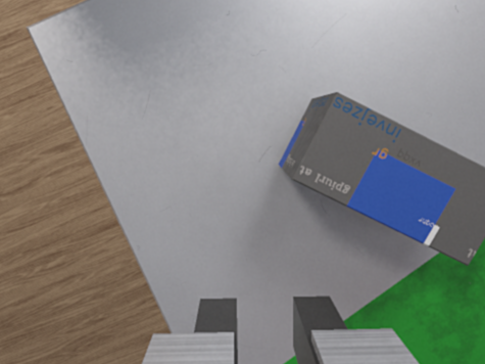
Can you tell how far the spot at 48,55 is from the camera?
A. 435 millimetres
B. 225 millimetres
B
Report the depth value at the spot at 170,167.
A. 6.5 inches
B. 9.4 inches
B
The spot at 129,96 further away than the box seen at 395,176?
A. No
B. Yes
B
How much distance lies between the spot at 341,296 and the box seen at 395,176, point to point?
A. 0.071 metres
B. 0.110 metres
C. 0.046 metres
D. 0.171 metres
B
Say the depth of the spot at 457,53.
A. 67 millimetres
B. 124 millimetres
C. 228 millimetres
C
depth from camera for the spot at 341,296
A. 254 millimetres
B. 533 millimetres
A
